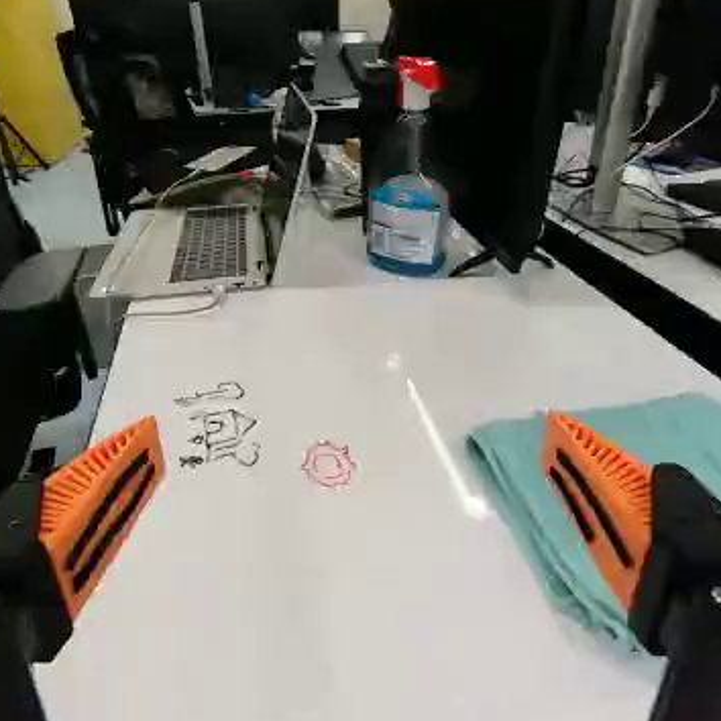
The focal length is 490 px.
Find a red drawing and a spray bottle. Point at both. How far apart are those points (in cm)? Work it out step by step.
Red drawing: at (328, 463), depth ≈ 39.3 cm
Spray bottle: at (406, 202), depth ≈ 63.0 cm
Gap in the image plane ≈ 28.2 cm
Depth gap = 63.0 − 39.3 = 23.7 cm
Total distance = √(gap in the image plane² + depth gap²) = √(28.2² + 23.7²) = 36.8 cm
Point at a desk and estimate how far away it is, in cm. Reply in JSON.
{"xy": [296, 628], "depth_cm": 28.5}
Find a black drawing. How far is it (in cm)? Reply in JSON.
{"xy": [225, 434], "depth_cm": 41.8}
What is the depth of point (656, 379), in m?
0.489
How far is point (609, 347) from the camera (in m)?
0.537
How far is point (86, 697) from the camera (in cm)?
25.1
